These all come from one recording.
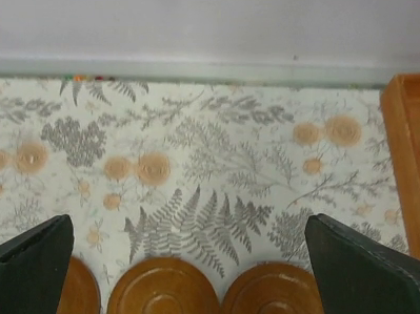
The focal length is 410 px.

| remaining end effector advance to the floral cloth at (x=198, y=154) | 23.2 cm |
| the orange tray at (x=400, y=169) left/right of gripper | right |
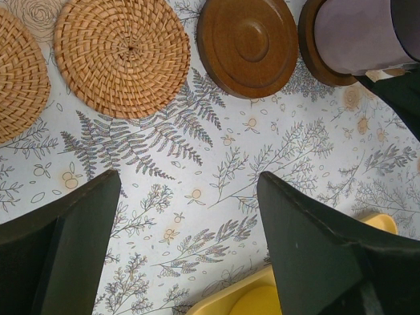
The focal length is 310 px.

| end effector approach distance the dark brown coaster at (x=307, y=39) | 19.9 cm |
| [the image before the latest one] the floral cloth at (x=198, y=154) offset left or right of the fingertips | right: 0.8 cm |
